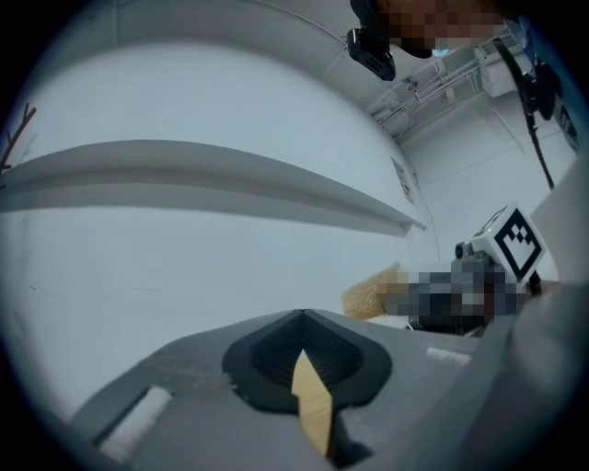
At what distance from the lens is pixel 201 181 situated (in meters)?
0.413

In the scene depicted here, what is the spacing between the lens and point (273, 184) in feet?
1.778

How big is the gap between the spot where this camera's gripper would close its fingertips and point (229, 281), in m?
0.392

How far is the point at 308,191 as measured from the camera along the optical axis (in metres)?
0.615

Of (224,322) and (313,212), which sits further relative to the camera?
(313,212)

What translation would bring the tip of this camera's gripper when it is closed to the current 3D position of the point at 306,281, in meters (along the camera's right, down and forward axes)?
(0.029, 0.125, 0.445)

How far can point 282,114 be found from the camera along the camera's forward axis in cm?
48.3

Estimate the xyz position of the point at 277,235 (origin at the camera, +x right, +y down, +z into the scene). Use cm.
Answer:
(-7.5, -1.1, 52.8)

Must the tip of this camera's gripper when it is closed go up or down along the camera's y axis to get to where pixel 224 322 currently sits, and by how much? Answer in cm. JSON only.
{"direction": "down", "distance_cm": 22.0}

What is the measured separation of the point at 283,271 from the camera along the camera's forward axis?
1.695 feet

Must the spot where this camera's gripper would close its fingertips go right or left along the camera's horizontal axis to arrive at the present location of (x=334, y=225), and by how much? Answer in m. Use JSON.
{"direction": "right", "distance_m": 0.181}

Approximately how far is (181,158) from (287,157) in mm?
349

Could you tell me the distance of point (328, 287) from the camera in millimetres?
605

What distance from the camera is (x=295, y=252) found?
55.5 centimetres

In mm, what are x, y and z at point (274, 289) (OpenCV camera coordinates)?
(-82, 185, 487)

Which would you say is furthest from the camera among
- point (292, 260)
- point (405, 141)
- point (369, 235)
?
point (405, 141)

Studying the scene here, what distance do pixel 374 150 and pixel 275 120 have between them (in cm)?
86.2

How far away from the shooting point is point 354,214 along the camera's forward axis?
789 millimetres

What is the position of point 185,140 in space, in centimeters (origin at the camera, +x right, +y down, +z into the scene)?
(-31.0, -27.5, 27.5)

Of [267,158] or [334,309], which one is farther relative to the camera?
[334,309]

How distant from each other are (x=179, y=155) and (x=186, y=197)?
13.6cm

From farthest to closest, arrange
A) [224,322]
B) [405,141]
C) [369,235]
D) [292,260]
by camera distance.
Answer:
[405,141] → [369,235] → [292,260] → [224,322]

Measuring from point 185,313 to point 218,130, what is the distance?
57.5 cm

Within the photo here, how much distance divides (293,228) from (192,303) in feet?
1.467

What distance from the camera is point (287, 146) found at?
45.1 centimetres

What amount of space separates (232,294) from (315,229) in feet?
1.395

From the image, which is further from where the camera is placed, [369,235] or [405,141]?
[405,141]
